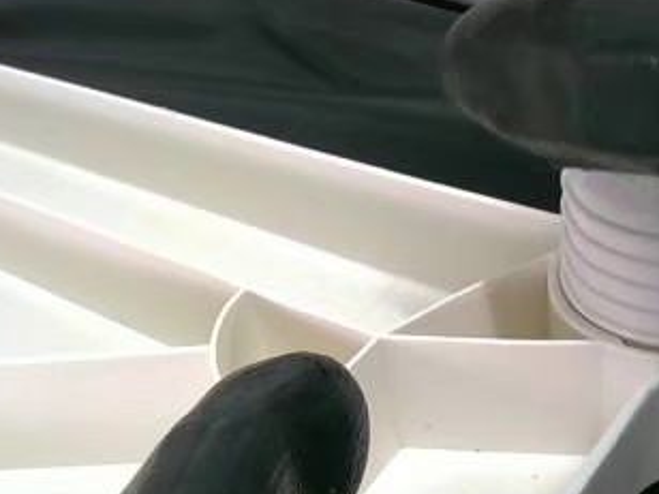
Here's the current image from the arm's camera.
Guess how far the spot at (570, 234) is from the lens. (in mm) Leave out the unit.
155

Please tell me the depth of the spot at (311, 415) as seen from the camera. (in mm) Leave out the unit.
86

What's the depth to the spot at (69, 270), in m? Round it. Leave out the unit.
0.23

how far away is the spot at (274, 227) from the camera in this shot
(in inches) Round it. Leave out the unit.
9

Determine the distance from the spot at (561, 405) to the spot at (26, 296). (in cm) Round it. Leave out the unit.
15

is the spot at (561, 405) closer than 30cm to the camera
yes

